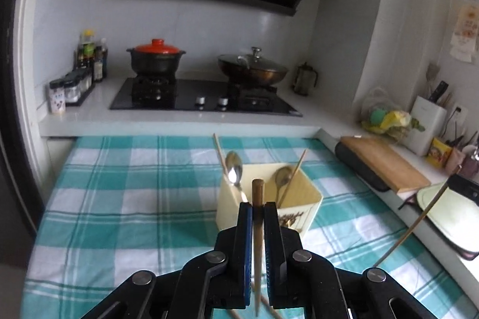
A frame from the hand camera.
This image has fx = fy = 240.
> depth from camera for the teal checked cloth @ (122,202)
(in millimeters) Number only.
451
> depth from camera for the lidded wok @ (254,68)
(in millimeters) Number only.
889
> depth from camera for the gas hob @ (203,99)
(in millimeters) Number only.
850
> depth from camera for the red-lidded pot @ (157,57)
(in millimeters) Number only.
795
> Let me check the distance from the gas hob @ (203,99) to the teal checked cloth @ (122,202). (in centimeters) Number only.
51
